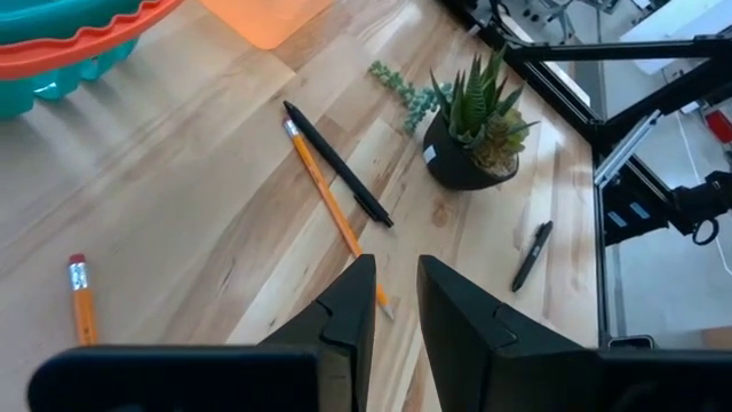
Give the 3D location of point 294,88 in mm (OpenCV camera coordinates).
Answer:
(-71, -116, 356)

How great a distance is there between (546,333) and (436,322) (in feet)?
0.086

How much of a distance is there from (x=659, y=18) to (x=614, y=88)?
1308mm

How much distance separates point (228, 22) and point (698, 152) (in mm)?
4945

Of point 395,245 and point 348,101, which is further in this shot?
point 348,101

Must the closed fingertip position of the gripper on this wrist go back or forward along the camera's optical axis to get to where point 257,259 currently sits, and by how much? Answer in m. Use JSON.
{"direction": "forward", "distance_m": 0.153}

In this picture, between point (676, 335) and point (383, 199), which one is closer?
point (383, 199)

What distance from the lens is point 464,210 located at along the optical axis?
1.352ft

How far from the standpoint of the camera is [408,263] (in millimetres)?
335

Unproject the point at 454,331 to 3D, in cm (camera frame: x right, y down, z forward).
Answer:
(1.7, 2.4, 7.2)

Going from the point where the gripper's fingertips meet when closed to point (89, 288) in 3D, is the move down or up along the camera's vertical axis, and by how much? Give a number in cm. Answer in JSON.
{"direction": "down", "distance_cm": 2.5}

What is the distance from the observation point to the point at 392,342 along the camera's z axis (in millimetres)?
294

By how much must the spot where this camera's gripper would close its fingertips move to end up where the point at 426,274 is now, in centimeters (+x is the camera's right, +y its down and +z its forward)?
(0.4, -0.3, -1.8)

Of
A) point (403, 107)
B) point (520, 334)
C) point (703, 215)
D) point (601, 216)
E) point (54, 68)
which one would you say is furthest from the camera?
point (703, 215)

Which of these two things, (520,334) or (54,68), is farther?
(54,68)

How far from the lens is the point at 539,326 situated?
65mm

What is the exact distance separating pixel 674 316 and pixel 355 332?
3222 millimetres

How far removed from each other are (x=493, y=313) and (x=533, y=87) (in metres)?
0.701

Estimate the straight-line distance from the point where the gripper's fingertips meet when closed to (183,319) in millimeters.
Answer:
172

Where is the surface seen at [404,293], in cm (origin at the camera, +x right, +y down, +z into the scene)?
(3.1, 7.2, 31.7)

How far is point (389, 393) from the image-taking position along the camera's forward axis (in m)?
0.276

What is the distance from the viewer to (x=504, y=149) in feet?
1.167

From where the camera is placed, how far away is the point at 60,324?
191 mm

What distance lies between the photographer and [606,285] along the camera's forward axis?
508 millimetres

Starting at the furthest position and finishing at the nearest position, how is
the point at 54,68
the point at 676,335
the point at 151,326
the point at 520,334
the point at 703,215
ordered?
the point at 676,335 → the point at 703,215 → the point at 151,326 → the point at 54,68 → the point at 520,334

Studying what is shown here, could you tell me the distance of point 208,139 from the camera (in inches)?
11.16

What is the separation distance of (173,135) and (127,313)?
128mm
